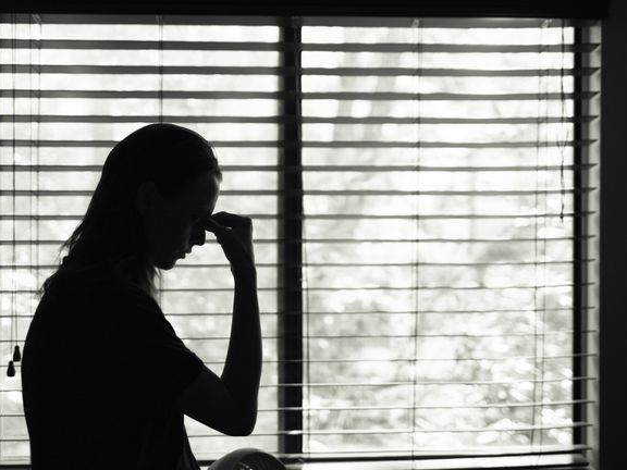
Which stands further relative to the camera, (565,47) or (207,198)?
(565,47)

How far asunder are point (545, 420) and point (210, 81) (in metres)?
1.35

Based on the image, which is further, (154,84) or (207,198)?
(154,84)

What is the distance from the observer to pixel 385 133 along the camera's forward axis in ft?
6.22

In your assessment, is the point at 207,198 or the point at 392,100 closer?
the point at 207,198

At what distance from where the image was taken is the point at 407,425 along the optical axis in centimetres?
193

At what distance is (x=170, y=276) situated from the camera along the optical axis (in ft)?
6.10

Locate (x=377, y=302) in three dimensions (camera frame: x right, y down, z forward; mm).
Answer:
(179, 191, 1923)

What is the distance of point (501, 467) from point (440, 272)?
1.84 feet

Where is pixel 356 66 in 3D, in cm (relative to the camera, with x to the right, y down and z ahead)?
(12, -47, 190)

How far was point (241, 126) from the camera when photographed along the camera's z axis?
1.90 m

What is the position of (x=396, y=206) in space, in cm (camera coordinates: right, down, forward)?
(23, -8, 192)

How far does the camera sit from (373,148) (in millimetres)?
1900

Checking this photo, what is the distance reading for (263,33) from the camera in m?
1.89

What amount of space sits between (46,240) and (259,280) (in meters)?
0.58

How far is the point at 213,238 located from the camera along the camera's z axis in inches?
73.0

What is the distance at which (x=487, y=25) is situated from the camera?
1949 millimetres

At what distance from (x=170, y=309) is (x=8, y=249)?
1.53 feet

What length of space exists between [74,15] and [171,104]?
0.34m

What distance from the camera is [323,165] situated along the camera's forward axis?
1.85 meters

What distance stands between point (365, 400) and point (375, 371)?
9 cm
